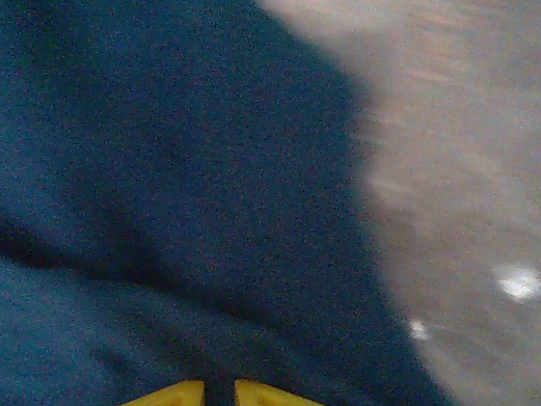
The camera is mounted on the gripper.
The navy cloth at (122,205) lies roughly 49 millimetres from the fingertips.
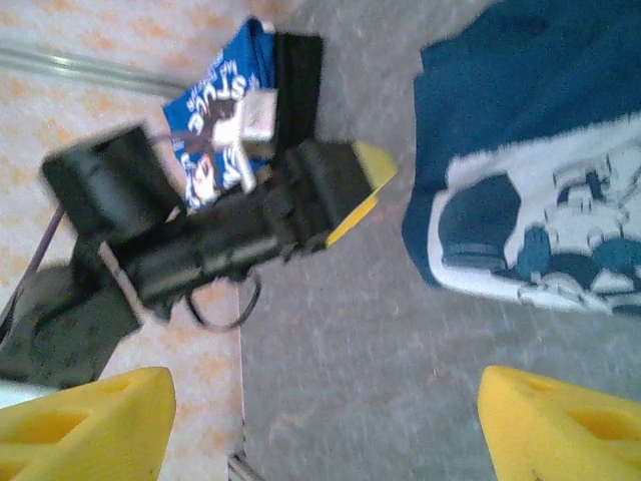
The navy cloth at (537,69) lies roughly 254 millimetres from the fingertips.
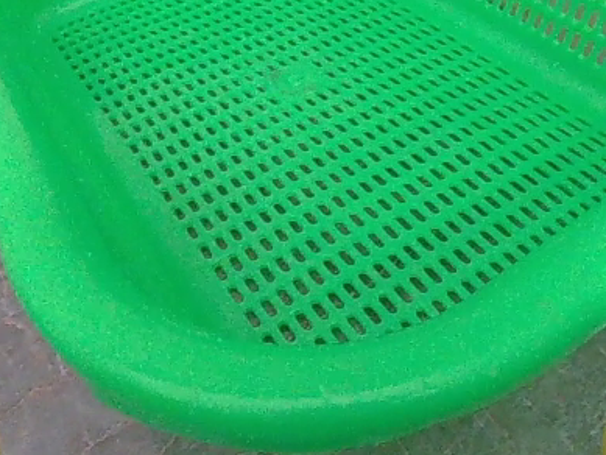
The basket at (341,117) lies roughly 190 millimetres from the fingertips.
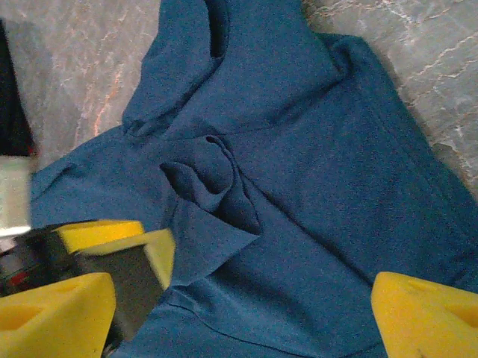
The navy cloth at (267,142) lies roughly 111 millimetres from the fingertips.
